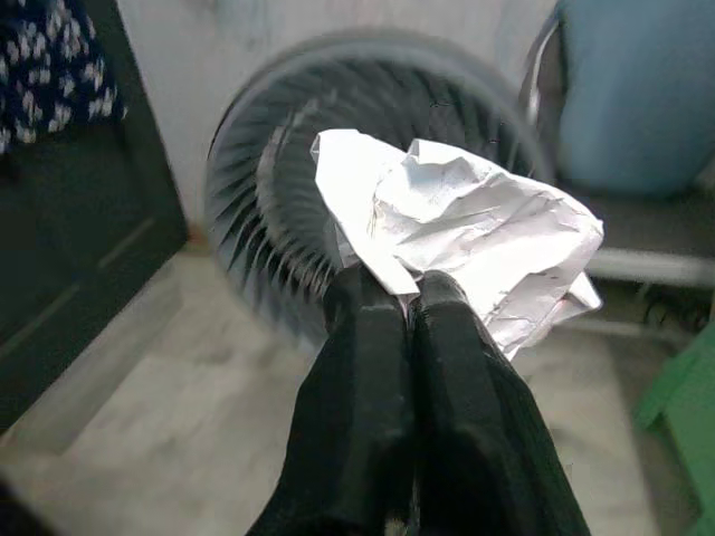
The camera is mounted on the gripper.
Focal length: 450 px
- depth at the crumpled white paper ball at column 470, row 229 (millimetres): 110
- the spot at column 532, row 16 depth value (millimetres): 898
- the spot at column 415, row 313 vs the spot at column 603, row 493 closest: spot at column 415, row 313
- sensor-to-spot at column 531, row 35 distance (millimetres): 918
- distance from camera to the spot at column 489, row 340 (millimetres): 71
- sensor-to-spot at column 353, row 137 distance (millimetres): 111
- the spot at column 54, row 506 camera depth (millimetres): 830
- the crumpled white paper ball at column 470, row 229 → the spot at column 603, row 493 length (millimetres): 920
